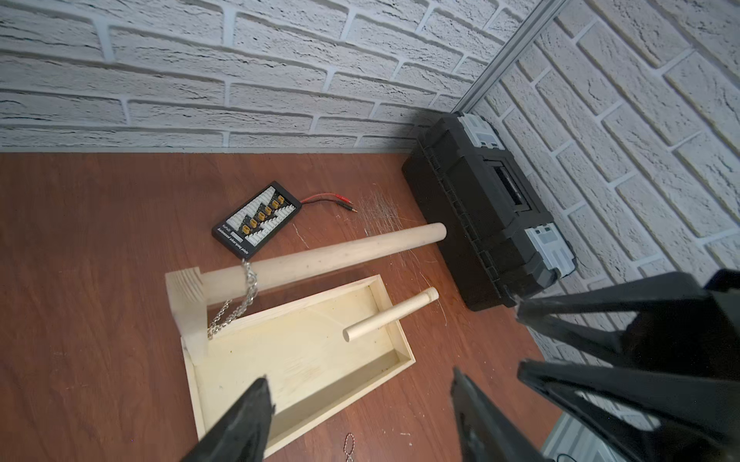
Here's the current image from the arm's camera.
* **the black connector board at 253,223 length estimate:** 141 mm
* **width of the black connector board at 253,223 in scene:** 69 mm
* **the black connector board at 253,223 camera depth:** 424 mm
